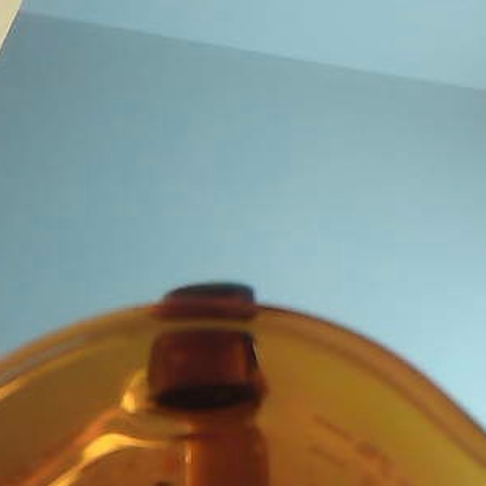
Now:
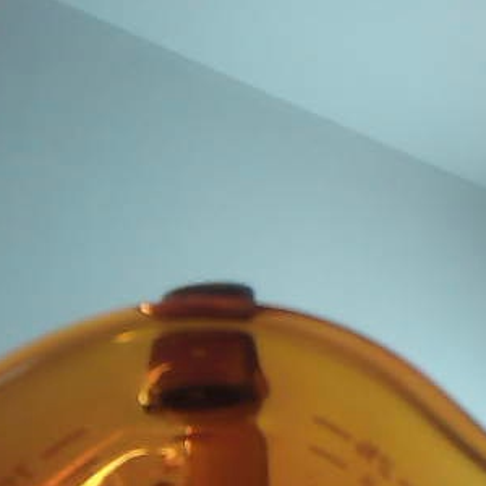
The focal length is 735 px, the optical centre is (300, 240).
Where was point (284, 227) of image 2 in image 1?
[372, 193]
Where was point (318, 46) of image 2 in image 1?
[367, 4]
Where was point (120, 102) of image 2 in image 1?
[189, 108]
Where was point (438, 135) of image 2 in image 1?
out of view
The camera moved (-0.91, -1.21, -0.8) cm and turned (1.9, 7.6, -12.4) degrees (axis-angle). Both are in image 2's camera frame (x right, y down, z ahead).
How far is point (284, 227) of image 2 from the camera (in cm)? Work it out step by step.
In image 1: (372, 193)
Lens distortion: small
Corrected for the turn = (372, 193) rotated by (-1.9, -7.6, 12.4) degrees = (281, 223)
Parallax in y = 223 − 227 = -4 px, too small to triangulate
Depth by eye ≈ 231.2 cm
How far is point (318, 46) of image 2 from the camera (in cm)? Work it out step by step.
In image 1: (367, 4)
Lens distortion: small
Corrected for the turn = (367, 4) rotated by (-1.9, -7.6, 12.4) degrees = (316, 41)
Parallax in y = 41 − 46 = -5 px, too small to triangulate
Depth by eye ≈ 239.7 cm
